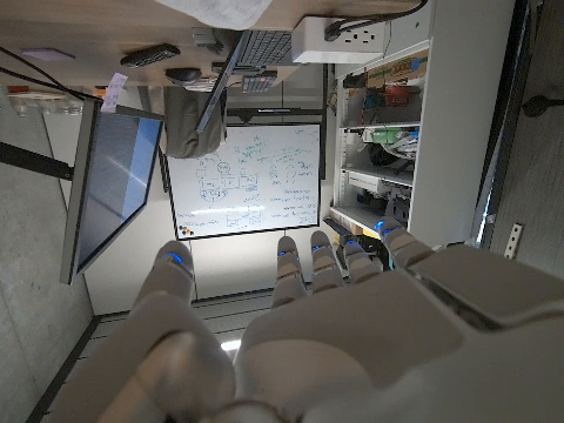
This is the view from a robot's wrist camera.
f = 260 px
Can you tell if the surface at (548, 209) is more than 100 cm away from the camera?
yes
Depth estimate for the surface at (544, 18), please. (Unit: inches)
Depth: 49.5 in.
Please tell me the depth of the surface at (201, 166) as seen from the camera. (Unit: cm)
191.8 cm, roughly.
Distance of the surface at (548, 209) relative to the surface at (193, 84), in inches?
Approximately 64.2 in.
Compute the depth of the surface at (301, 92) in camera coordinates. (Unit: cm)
207.6 cm from the camera.
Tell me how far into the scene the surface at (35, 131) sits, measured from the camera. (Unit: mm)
1702 mm from the camera.
